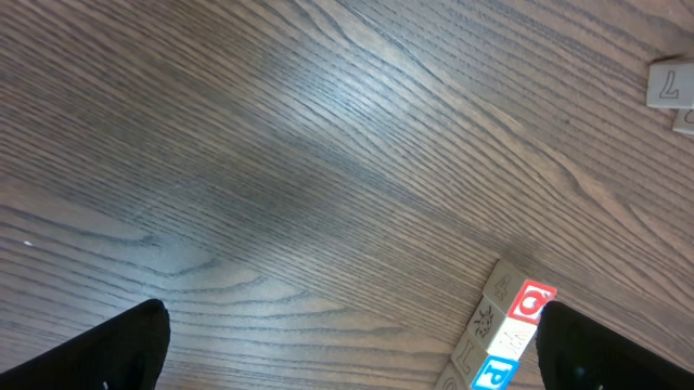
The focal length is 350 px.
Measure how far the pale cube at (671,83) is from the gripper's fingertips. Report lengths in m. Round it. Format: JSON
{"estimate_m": 0.27}
